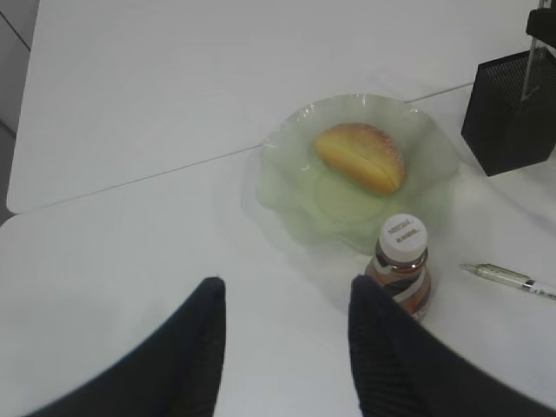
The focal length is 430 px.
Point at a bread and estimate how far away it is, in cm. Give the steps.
Position in the image: (360, 156)
Opposite edges: (326, 129), (403, 180)
Size in pixels = √((403 - 326)² + (180 - 129)²) = 92 px
Physical size ≈ 10.7 cm
Distance = focal length · physical size / size in pixels = 430 · 10.7 / 92 = 50.0 cm
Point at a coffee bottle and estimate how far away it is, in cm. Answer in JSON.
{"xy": [400, 261], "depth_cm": 30.3}
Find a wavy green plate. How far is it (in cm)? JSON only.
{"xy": [287, 201], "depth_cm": 49.2}
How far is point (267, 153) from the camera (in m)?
0.507
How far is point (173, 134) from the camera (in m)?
0.619
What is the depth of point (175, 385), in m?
0.069
